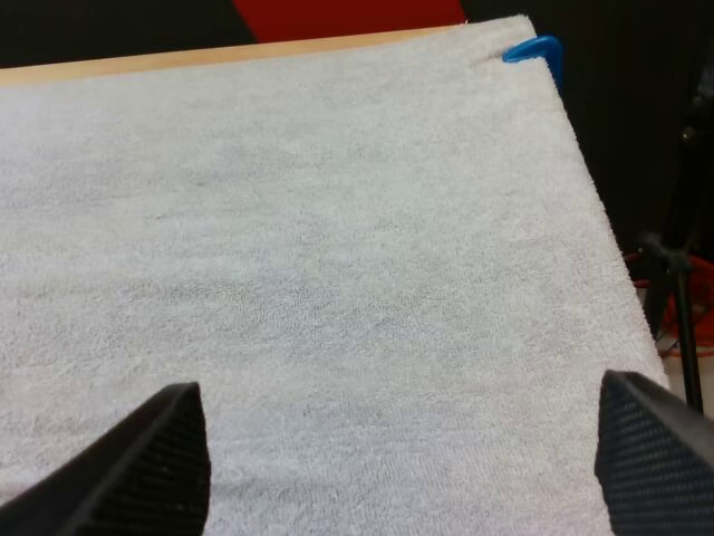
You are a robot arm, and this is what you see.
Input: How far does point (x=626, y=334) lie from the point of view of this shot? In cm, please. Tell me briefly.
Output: Relative to the camera, point (x=626, y=334) sits at a depth of 40.3 cm.
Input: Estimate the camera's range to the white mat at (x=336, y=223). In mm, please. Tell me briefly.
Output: Seen from the camera, the white mat at (x=336, y=223) lies at a depth of 494 mm.
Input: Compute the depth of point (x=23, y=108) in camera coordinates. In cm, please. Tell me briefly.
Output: The z-distance from the camera to point (x=23, y=108) is 65.2 cm.
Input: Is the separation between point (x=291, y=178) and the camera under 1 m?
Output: Yes
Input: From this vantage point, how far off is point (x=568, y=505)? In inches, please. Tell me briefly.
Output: Point (x=568, y=505) has a depth from the camera of 13.1 in.
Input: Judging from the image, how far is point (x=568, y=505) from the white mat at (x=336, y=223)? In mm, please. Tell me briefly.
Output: A straight line from point (x=568, y=505) to the white mat at (x=336, y=223) would be 251 mm long.
